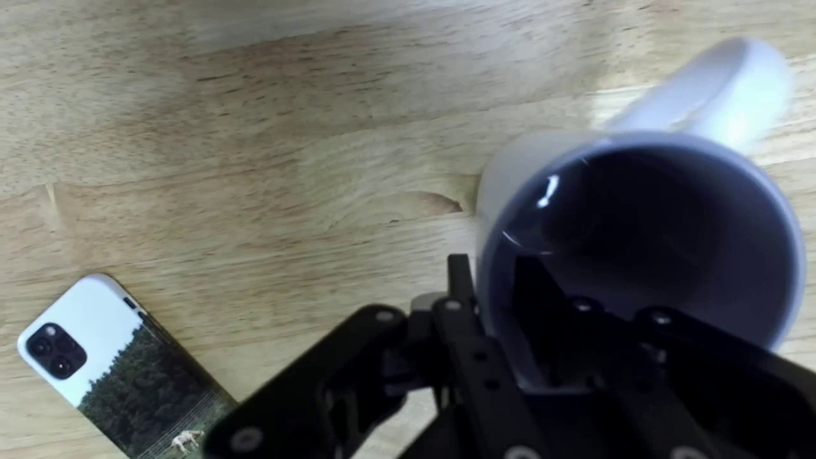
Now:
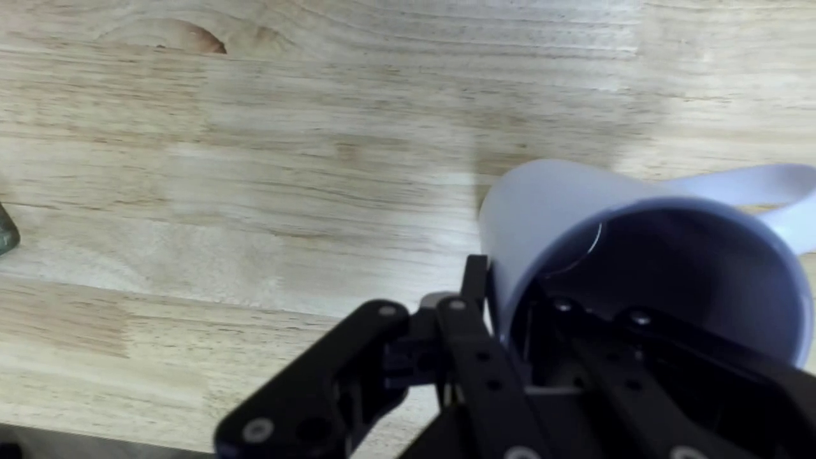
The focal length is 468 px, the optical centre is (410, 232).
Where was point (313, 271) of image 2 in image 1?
hidden
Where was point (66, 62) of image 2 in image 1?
[298, 259]
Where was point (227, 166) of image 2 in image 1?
hidden
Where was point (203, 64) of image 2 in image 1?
[439, 227]
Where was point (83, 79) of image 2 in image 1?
[317, 271]
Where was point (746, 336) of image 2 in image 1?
moved
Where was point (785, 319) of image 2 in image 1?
moved
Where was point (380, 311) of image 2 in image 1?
on the gripper
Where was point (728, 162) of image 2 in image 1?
out of view
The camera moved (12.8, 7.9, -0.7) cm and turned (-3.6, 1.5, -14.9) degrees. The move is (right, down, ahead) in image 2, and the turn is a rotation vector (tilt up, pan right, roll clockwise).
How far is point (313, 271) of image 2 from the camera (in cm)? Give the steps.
In image 1: hidden, so can't triangulate
Depth by eye ≈ 29.3 cm
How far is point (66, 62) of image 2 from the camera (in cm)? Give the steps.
In image 1: (298, 259)
Lens distortion: small
With the camera's turn undone = (298, 259) rotated by (3.6, -1.5, 14.9) degrees = (286, 198)
Disparity in x = 286 − 66 = 220 px
Pixels from centre = 286 − 410 = -124 px
Depth = (focal length × move right − pixels from centre × move ahead) / disparity = (468 × 12.8 − (-124) × (-0.7)) / 220 = (5990.4 − 86.8) / 220 = 5903.6 / 220 = 26.8 cm
